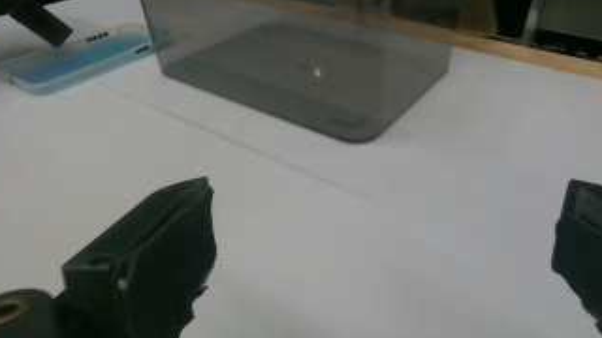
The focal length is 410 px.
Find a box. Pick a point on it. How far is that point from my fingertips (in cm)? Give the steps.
Where the fingertips would meet: pixel (373, 209), depth ≈ 11.2 cm
Box: pixel (305, 32), depth ≈ 25.1 cm
Ahead = object depth − fingertip depth = 25.1 − 11.2 = 13.9 cm
Right of the fingertips ≈ -3.1 cm
Down from the fingertips ≈ -9.9 cm
Total distance = √(ahead² + right² + down²) = √(13.9² + (-3.1)² + (-9.9)²) = 17.3 cm
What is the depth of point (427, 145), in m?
0.28
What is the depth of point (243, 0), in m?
0.26
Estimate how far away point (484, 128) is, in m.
0.30
